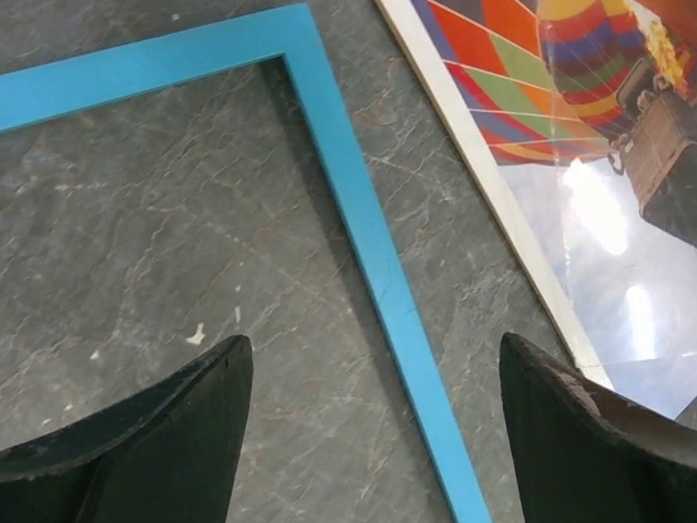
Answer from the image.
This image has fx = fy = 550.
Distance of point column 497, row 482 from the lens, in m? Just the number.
0.339

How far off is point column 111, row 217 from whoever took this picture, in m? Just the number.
0.261

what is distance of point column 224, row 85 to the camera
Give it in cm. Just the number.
27.7

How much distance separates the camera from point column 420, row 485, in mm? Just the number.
320

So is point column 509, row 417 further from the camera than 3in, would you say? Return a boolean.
True

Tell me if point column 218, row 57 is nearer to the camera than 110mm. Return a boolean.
False

